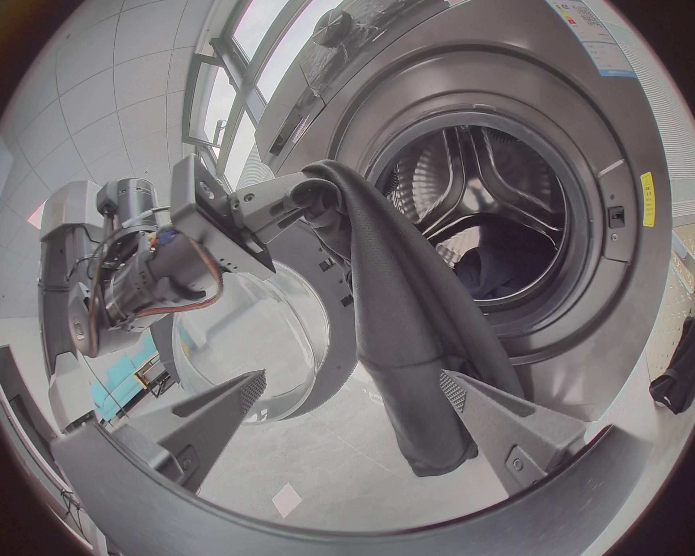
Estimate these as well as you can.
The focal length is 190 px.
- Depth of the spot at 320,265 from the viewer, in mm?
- 321 millimeters
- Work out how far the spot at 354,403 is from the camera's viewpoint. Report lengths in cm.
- 56 centimeters
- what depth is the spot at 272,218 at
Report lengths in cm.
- 11 centimeters
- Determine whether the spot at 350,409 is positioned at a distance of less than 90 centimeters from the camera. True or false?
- true
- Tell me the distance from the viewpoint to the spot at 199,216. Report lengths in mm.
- 73 millimeters
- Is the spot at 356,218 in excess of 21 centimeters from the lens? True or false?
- false
